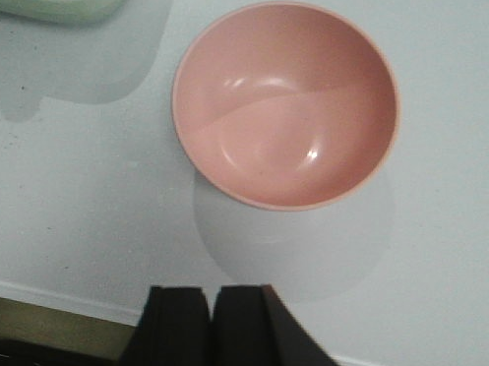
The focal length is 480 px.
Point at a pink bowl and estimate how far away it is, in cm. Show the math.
Location: (285, 94)
Endpoints: (208, 28), (362, 182)
Size in pixels = √((362 - 208)² + (182 - 28)²) = 218 px
Real size ≈ 14.1 cm
Distance from the camera = focal length · real size / size in pixels = 480 · 14.1 / 218 = 31.0 cm
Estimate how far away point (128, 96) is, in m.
0.351
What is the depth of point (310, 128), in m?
0.329
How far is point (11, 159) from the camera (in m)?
0.337
